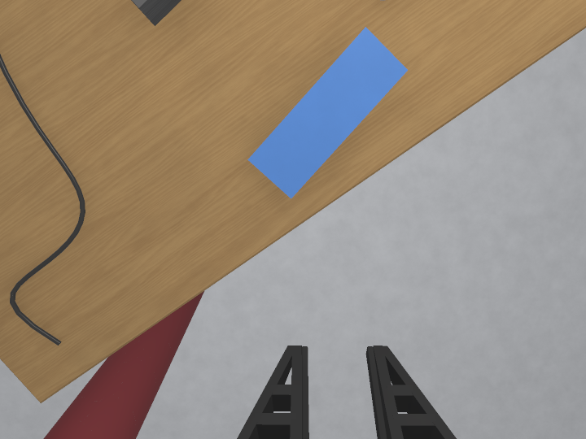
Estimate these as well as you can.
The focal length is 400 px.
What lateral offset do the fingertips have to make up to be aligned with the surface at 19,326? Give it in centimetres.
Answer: Around 28.0 cm left.
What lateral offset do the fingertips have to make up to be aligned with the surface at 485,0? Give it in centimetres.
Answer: Around 15.8 cm right.
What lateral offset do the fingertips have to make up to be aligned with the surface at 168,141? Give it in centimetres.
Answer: Around 13.3 cm left.
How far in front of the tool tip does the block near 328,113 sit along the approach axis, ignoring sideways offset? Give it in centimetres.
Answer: 24.5 cm.
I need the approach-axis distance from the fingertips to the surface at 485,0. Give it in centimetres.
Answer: It's 34.7 cm.
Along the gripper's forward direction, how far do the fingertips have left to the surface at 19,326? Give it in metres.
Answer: Roughly 0.155 m.
